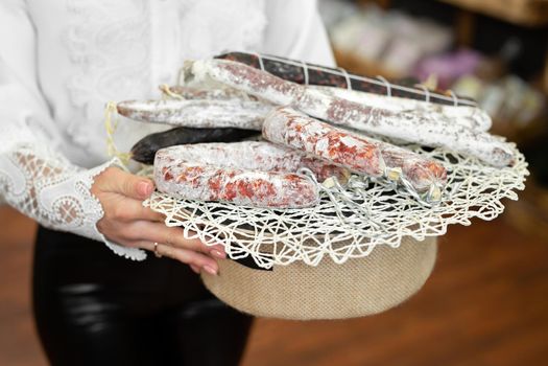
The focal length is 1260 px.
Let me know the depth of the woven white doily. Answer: The estimated depth of the woven white doily from the camera is 1.31 meters.
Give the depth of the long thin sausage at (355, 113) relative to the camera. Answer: The range from the camera to the long thin sausage at (355, 113) is 1.39 meters.
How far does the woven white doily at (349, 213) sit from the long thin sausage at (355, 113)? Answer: As the crow flies, the long thin sausage at (355, 113) to the woven white doily at (349, 213) is 0.13 meters.
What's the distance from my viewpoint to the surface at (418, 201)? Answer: From where the picture was taken, the surface at (418, 201) is about 1.32 meters away.
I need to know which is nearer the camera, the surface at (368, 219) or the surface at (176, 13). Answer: In the comparison between the surface at (368, 219) and the surface at (176, 13), the closer to the camera is the surface at (368, 219).
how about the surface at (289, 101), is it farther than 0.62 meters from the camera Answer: yes
